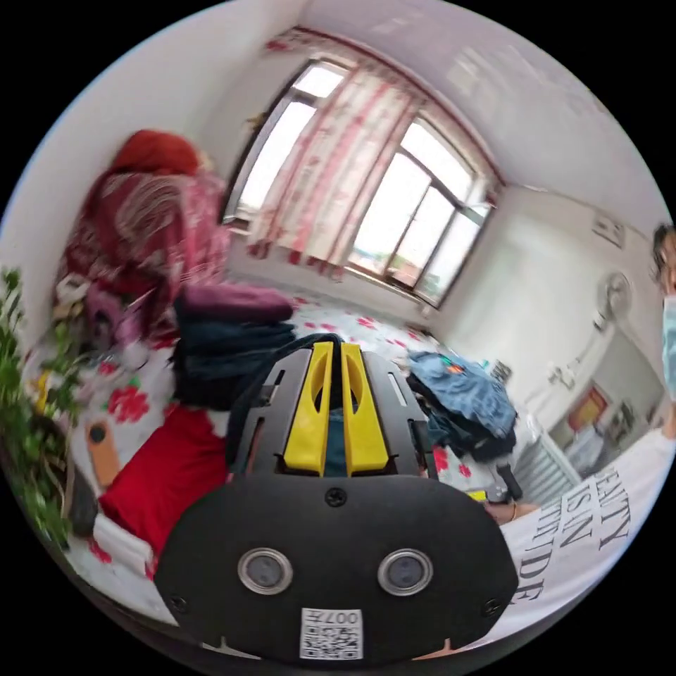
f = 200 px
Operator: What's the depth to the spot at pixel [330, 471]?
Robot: I'd say 468 mm.
